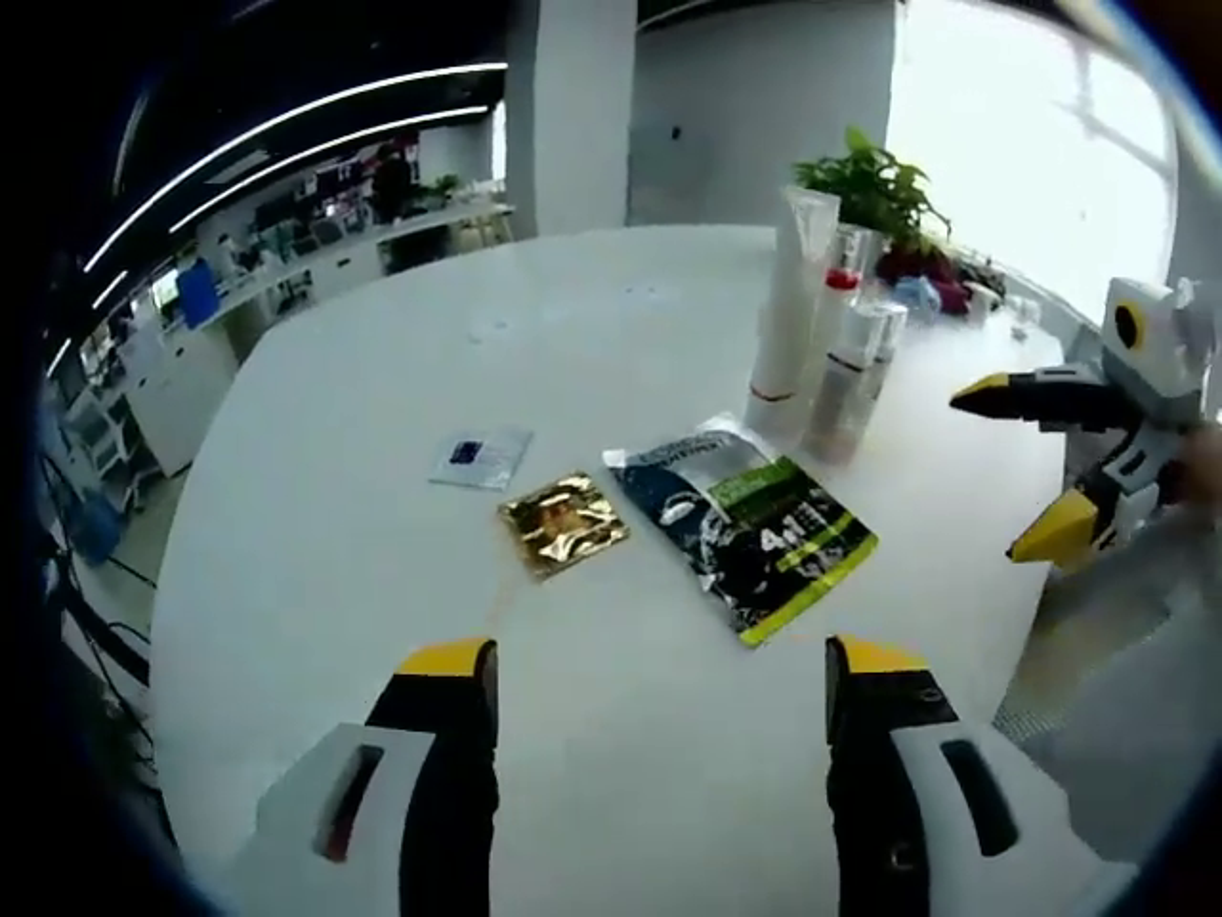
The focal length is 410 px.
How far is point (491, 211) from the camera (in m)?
1.834
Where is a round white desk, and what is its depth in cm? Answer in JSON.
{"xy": [344, 554], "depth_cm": 20.6}
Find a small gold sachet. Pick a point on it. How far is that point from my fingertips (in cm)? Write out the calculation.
Where the fingertips would meet: pixel (644, 626), depth: about 12.4 cm
Small gold sachet: pixel (560, 524), depth: about 23.8 cm
Forward = object depth - fingertip depth = 23.8 - 12.4 = 11.4 cm
Right of the fingertips: about -5.3 cm
Down from the fingertips: about -1.8 cm
Distance = sqrt(forward^2 + right^2 + down^2) = sqrt(11.4^2 + (-5.3)^2 + (-1.8)^2) = 12.7 cm
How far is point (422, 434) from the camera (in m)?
0.297
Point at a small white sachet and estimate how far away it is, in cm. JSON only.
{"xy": [480, 459], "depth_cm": 27.7}
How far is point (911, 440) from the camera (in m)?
0.320
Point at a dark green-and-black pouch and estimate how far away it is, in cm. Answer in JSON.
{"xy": [749, 530], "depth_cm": 23.5}
